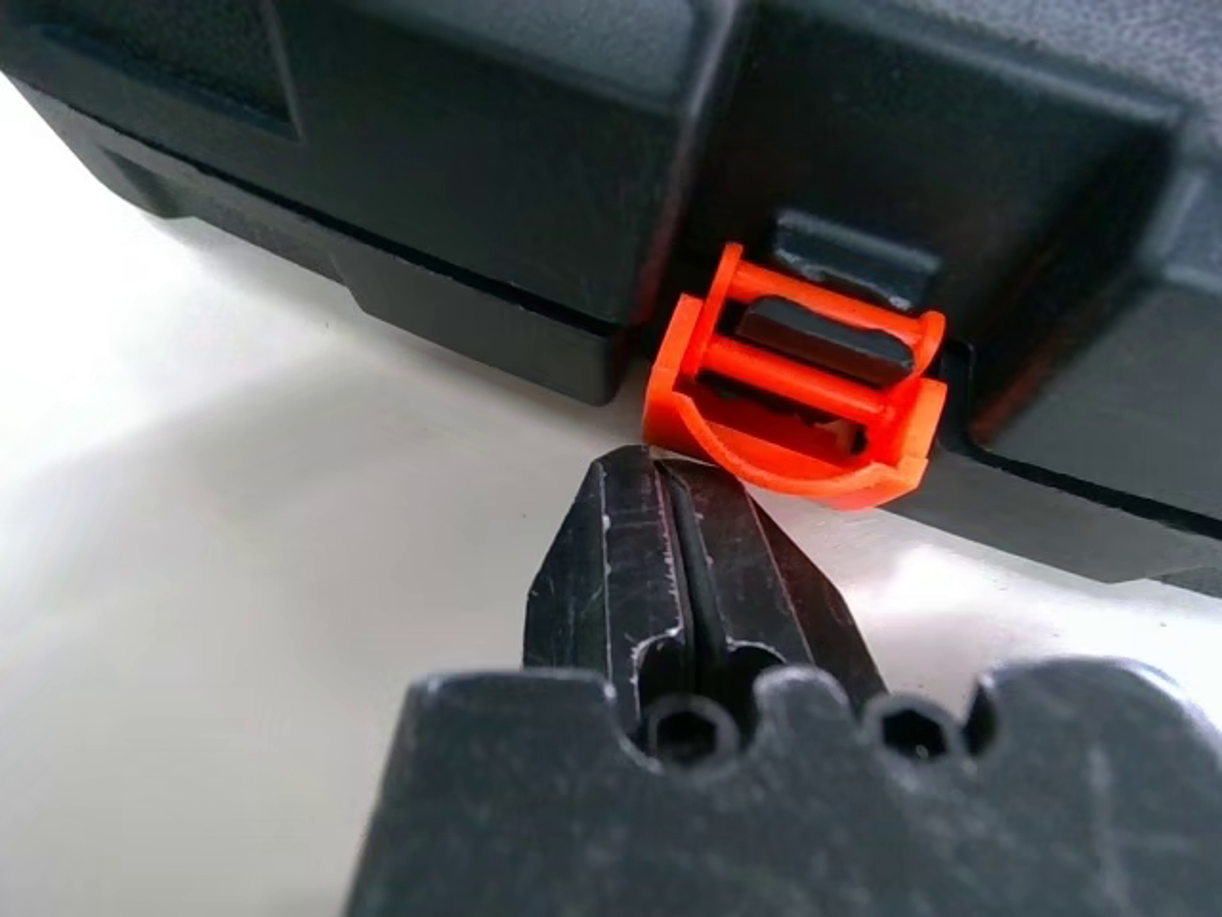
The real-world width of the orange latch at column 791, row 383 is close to 1.1 in.
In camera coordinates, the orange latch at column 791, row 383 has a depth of 3.0 in.
